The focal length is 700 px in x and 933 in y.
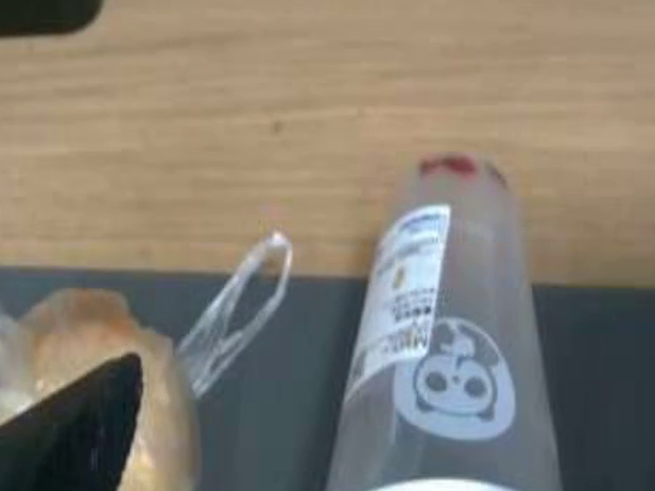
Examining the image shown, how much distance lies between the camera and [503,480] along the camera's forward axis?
0.610 ft

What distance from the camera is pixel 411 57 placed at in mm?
397

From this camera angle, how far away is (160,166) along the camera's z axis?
0.370 m

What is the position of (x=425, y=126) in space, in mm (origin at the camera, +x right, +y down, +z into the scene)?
(52, -46, 369)

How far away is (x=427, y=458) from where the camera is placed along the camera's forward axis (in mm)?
189

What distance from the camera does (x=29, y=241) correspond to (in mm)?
351

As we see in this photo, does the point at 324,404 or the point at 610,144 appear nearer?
the point at 324,404

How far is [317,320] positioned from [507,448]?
0.440 ft

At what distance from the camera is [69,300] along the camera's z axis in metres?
0.267

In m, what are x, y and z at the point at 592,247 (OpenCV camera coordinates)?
(0.125, 0.001, 0.321)

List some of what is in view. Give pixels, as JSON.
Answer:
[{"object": "clear white-lidded cup", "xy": [443, 490]}]

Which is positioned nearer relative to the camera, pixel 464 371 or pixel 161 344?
pixel 464 371

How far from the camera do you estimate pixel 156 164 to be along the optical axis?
37.0 centimetres

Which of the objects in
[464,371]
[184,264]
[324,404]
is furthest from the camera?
[184,264]

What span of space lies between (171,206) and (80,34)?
0.125m

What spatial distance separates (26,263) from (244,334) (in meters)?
0.116

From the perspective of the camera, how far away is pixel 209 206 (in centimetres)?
35.4

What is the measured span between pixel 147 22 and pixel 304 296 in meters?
0.185
